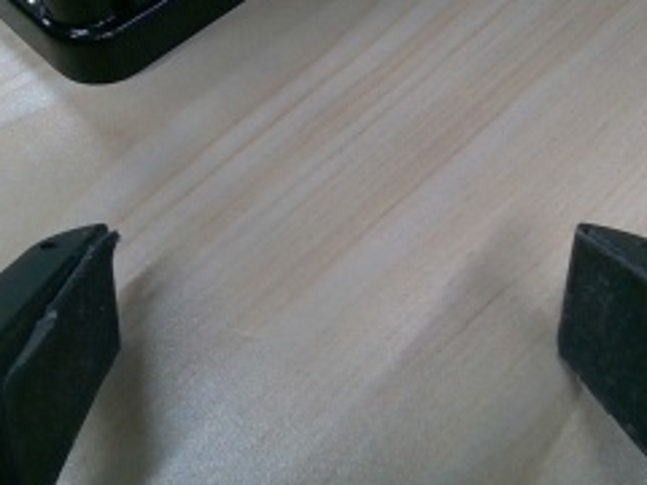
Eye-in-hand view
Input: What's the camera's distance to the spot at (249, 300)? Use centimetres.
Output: 10.7 cm
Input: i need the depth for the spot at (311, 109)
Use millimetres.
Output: 127 mm
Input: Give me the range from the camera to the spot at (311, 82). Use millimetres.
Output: 130 mm
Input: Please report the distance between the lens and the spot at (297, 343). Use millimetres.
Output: 104 mm
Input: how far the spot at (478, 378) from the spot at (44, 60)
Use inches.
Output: 4.5 in
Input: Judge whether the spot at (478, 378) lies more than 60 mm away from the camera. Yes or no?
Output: yes
